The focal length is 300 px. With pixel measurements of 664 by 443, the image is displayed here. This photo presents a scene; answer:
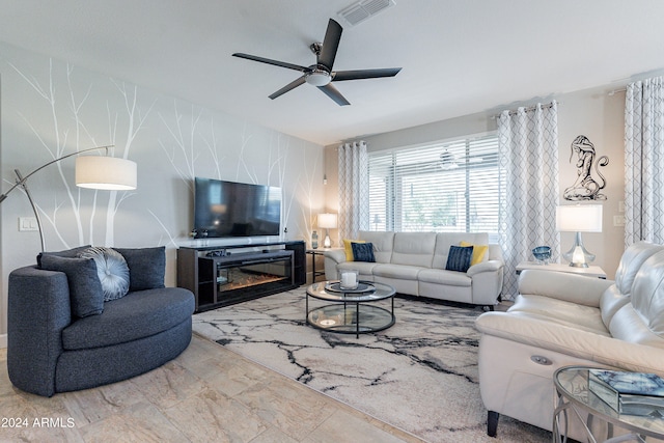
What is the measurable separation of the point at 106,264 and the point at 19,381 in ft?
2.79

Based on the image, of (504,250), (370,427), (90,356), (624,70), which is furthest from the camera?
(504,250)

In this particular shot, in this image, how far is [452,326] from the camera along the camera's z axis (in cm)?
302

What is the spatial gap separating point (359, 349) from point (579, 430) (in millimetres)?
1464

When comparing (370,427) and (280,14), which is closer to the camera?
(370,427)

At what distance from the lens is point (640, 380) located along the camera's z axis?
3.35 feet

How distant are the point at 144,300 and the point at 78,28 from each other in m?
2.20

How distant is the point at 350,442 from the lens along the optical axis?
1.43 meters

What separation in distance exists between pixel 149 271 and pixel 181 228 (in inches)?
47.0

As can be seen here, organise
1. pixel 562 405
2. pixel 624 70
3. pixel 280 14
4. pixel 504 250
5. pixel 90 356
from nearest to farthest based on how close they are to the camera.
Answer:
pixel 562 405
pixel 90 356
pixel 280 14
pixel 624 70
pixel 504 250

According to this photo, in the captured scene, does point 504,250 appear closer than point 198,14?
No

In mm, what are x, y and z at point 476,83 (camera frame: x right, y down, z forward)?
(1614, -1539, 3352)

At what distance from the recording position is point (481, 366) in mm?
1444

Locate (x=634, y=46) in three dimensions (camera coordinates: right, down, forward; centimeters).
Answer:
(265, -154, 263)

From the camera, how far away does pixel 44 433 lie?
58.7 inches

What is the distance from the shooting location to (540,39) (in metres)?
2.52

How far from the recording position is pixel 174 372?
2.08m

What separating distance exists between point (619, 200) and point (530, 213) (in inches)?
33.6

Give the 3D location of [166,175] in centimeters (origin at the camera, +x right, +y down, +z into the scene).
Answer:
(-200, -55, 363)

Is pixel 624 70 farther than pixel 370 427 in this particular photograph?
Yes

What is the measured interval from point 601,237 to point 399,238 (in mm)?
2420

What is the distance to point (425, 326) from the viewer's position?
3.01 metres

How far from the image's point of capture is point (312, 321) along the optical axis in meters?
3.05
